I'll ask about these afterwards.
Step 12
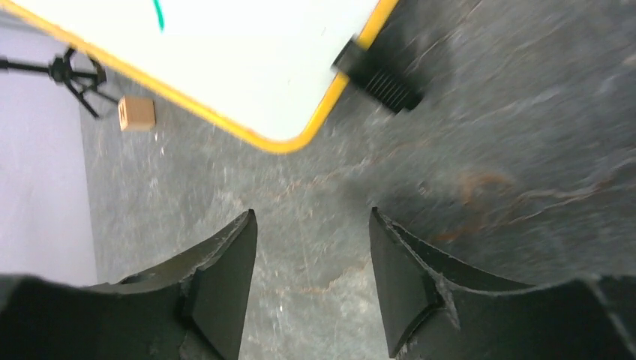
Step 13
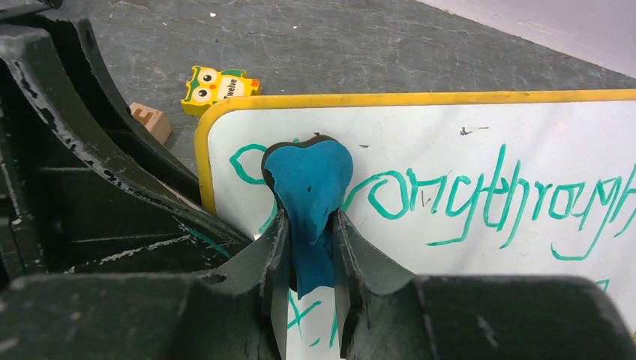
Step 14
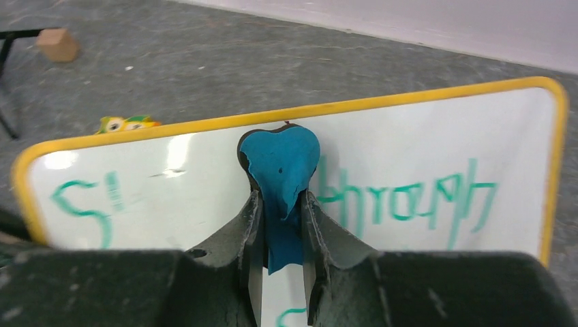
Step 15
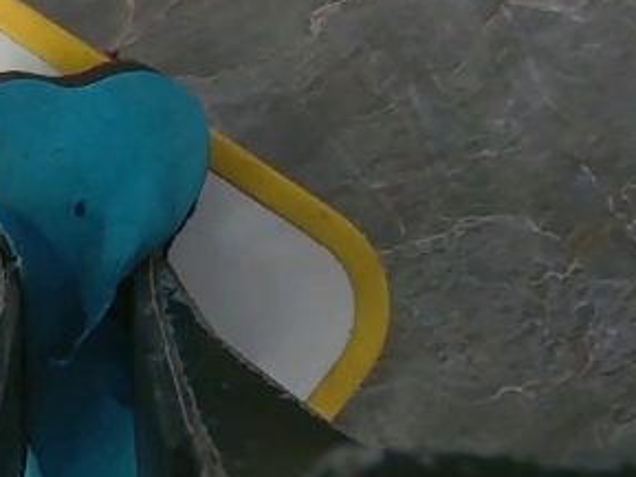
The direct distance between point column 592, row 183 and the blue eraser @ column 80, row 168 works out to ten centimetres.
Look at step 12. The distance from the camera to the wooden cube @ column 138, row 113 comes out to thirty-five centimetres.
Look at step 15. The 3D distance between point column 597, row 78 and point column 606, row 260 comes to three centimetres.
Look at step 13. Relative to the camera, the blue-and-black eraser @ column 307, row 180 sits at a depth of thirteen centimetres.
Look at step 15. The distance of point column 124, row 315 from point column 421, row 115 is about nine centimetres.
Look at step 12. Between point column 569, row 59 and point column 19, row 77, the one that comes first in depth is point column 569, row 59.
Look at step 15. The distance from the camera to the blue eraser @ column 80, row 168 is thirteen centimetres.
